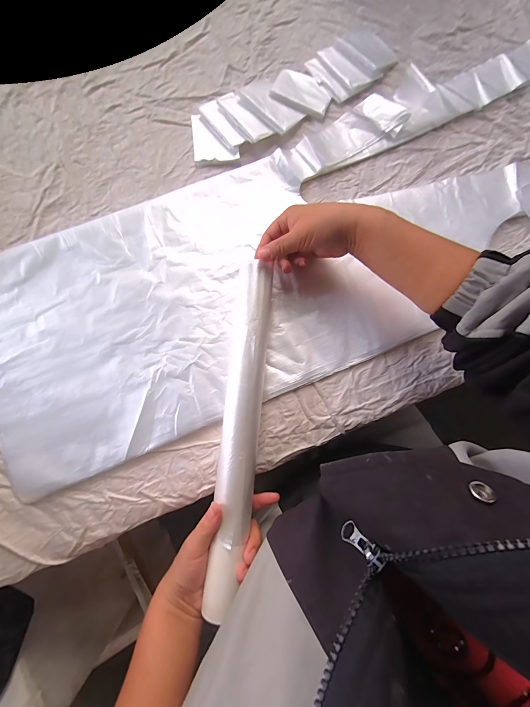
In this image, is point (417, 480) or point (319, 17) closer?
point (417, 480)

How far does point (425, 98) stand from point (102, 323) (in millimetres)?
514

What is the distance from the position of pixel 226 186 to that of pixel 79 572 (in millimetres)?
771

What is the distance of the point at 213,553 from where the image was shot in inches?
11.29

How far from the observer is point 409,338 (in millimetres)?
360

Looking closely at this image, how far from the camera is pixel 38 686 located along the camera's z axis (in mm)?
431

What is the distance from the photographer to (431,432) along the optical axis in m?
0.468

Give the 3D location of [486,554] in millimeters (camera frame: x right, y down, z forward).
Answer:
(88, 80, 116)

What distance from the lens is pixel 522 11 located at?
45.3 centimetres

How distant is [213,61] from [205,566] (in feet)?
2.177

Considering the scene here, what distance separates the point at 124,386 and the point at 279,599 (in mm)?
261

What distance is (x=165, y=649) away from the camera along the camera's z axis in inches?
10.38

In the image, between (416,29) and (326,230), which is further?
(416,29)

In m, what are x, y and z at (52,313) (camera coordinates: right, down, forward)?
(-0.262, -0.050, 0.361)

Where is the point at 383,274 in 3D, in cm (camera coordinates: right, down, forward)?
(12.8, -8.5, 31.6)

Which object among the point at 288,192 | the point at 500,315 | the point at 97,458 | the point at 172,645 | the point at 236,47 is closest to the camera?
the point at 500,315

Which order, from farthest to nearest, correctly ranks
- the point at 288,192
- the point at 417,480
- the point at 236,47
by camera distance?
the point at 236,47 > the point at 288,192 > the point at 417,480

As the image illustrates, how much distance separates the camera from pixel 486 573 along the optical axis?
0.112m

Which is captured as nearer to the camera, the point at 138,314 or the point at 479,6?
the point at 138,314

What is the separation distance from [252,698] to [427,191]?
0.519m

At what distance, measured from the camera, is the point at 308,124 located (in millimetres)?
421

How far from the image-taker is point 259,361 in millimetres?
327

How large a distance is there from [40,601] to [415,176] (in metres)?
0.879
